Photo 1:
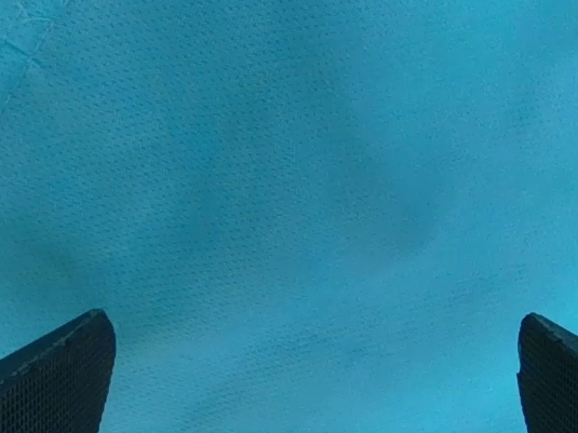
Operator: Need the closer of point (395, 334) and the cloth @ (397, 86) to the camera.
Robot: the cloth @ (397, 86)
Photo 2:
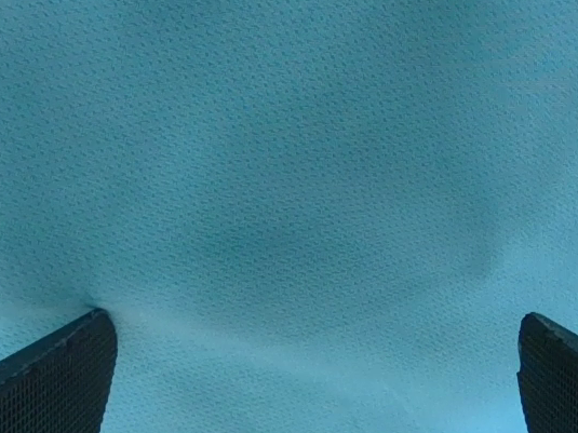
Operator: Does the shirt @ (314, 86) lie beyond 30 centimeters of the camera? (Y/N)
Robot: N
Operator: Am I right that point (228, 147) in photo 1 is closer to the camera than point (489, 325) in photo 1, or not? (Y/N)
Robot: Y
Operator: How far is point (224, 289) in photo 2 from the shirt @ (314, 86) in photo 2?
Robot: 4.9 centimeters
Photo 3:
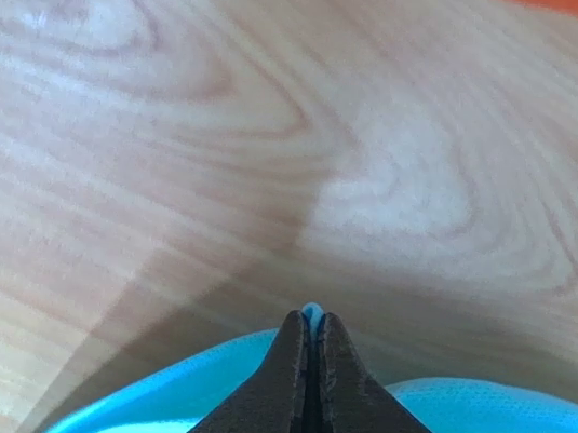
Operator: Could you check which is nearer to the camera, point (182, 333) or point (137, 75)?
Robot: point (137, 75)
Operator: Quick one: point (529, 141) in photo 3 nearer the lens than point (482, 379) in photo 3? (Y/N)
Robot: Y
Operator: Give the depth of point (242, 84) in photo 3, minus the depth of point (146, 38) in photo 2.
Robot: 2.9 centimeters
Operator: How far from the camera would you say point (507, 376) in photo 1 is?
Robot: 20.2 centimeters
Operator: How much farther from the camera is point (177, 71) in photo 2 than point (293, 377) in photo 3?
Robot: 2.5 centimeters
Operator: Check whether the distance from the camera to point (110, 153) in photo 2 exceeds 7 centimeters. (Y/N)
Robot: Y
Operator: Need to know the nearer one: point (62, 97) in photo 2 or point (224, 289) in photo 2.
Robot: point (62, 97) in photo 2
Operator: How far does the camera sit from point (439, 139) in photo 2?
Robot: 14.4 centimeters
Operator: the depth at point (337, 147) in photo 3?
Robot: 16.3 centimeters
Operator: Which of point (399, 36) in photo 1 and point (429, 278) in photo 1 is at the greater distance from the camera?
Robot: point (429, 278) in photo 1
